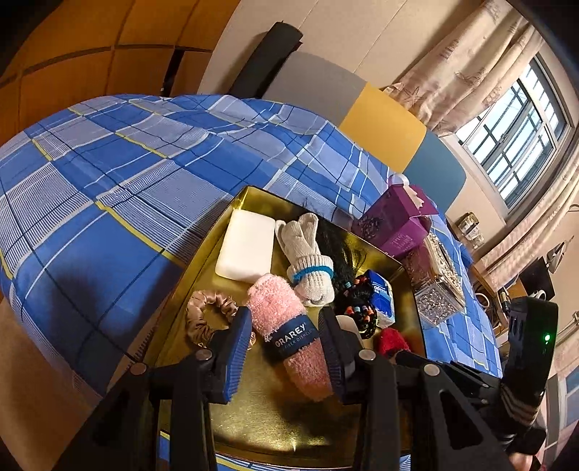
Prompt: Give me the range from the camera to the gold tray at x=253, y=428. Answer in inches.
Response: 5.6

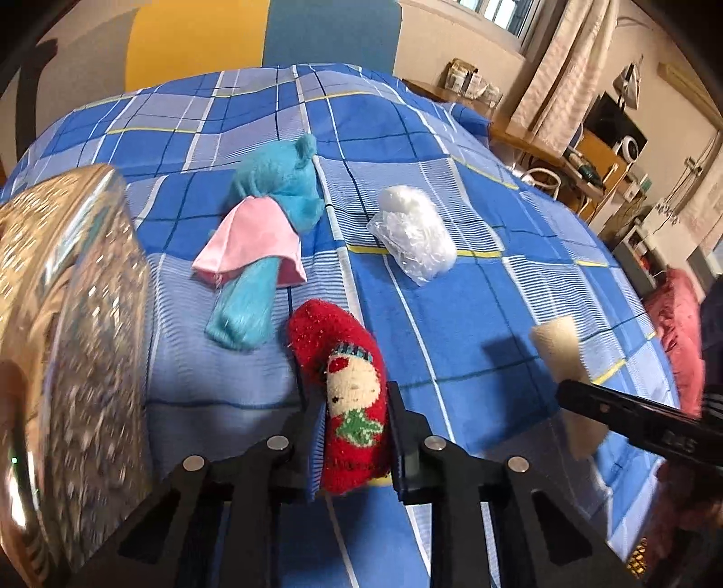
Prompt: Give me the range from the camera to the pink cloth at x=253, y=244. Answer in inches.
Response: 5.7

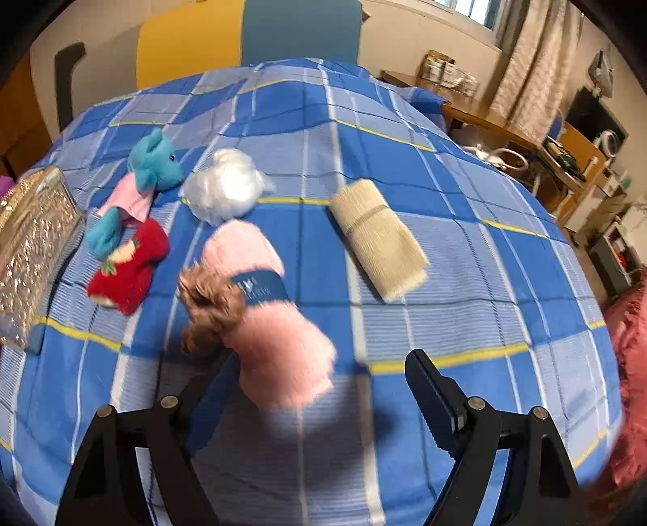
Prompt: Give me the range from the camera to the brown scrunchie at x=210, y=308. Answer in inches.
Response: 4.8

